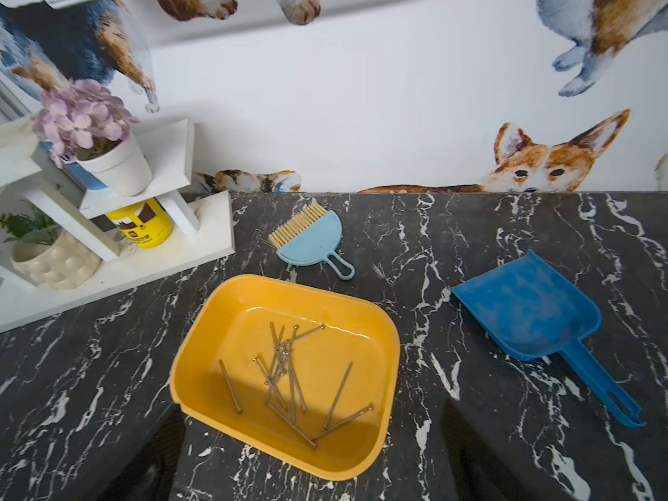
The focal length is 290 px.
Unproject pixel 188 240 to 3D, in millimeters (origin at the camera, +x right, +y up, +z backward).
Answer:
(-269, 16, -505)

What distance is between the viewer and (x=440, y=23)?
1.221 ft

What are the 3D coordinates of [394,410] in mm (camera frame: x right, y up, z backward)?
(66, -168, -327)

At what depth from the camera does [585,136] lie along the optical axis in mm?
437

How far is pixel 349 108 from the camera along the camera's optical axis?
0.46 m

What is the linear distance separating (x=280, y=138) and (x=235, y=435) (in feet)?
1.43

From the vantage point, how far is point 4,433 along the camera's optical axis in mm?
362

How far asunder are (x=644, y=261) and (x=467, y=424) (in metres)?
0.47

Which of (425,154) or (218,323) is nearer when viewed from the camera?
(218,323)

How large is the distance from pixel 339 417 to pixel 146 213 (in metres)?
0.43

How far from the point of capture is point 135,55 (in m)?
0.45

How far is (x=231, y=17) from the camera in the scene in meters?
0.39

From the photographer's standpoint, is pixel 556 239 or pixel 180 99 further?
pixel 180 99

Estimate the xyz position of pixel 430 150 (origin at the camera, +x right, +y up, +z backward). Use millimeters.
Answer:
(157, 155, -489)

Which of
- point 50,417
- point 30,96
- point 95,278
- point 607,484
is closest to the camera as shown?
point 607,484

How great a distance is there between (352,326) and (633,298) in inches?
13.20

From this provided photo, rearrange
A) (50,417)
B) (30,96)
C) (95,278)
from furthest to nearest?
(30,96), (95,278), (50,417)

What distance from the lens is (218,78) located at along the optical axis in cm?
45.7

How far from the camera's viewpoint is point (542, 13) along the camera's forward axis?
353 mm

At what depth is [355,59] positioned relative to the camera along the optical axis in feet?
1.35

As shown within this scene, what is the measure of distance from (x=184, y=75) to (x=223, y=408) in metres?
0.48

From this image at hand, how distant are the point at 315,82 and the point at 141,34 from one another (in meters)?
0.28

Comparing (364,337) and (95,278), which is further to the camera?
(95,278)
